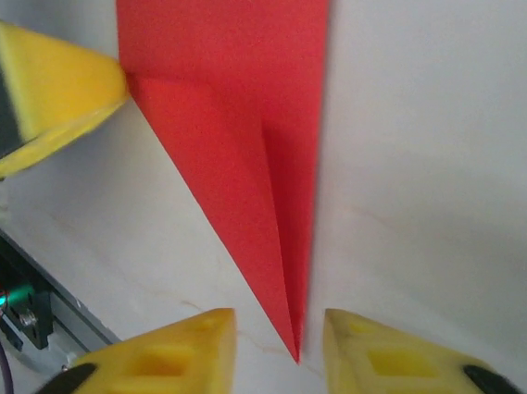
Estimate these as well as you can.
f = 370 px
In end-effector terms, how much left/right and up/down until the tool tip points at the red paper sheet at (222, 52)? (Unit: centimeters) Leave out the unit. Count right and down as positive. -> -1.9, -6.1
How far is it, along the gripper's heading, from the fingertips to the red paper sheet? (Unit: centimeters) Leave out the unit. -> 6.1
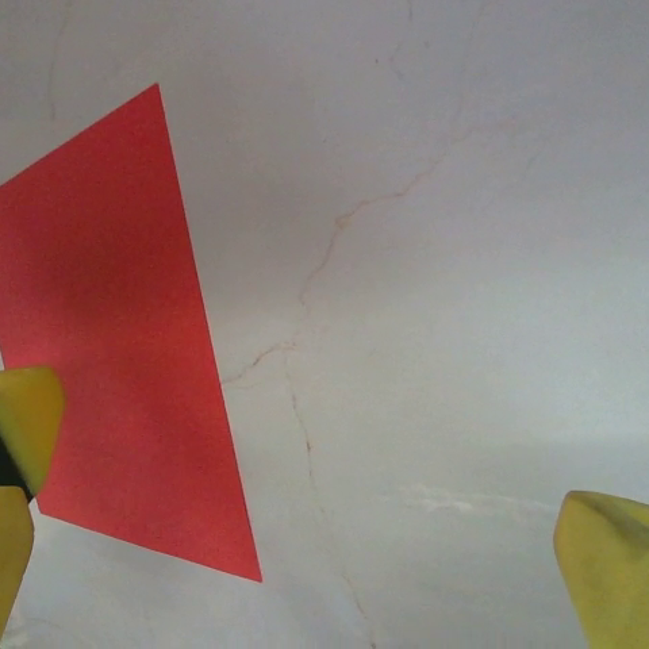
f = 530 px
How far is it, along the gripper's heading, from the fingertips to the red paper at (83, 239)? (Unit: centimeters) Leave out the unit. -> 16.6
